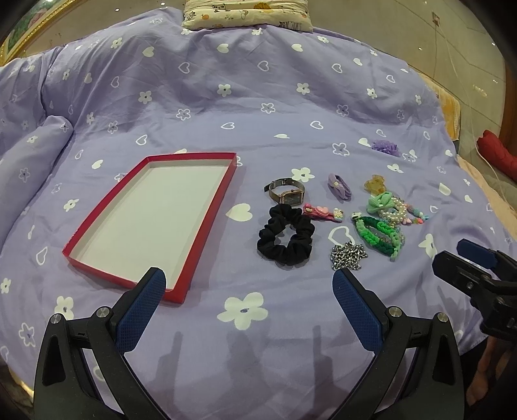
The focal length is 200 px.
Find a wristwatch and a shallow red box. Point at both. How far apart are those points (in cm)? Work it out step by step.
Wristwatch: pixel (286, 192), depth ≈ 28.3 cm
Shallow red box: pixel (92, 226), depth ≈ 25.4 cm
Gap in the image plane ≈ 31.7 cm
Depth gap = 28.3 − 25.4 = 2.9 cm
Distance = √(gap in the image plane² + depth gap²) = √(31.7² + 2.9²) = 31.8 cm
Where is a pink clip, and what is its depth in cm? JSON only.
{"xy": [323, 213], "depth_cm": 25.7}
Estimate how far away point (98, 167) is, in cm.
39.9
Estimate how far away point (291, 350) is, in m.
0.124
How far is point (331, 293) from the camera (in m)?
0.166
